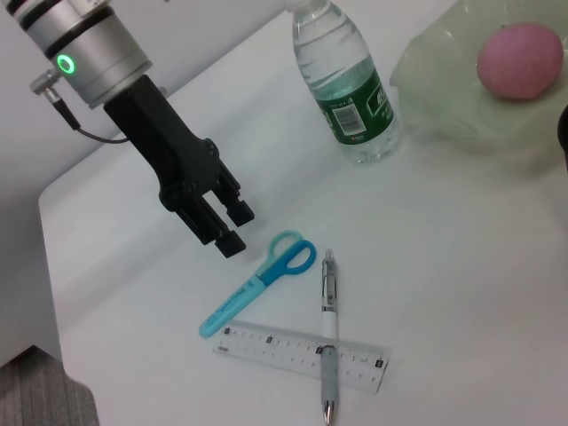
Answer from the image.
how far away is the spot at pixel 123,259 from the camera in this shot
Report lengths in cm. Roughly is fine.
Around 59 cm

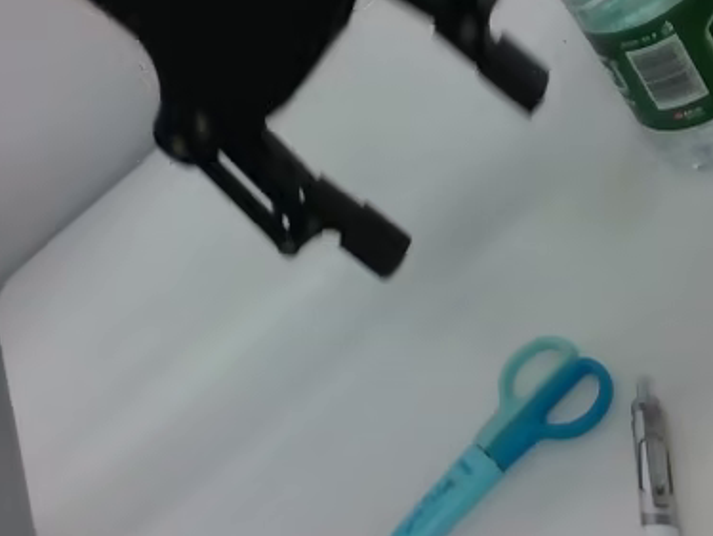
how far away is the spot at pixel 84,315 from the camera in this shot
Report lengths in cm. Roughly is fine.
Around 73 cm

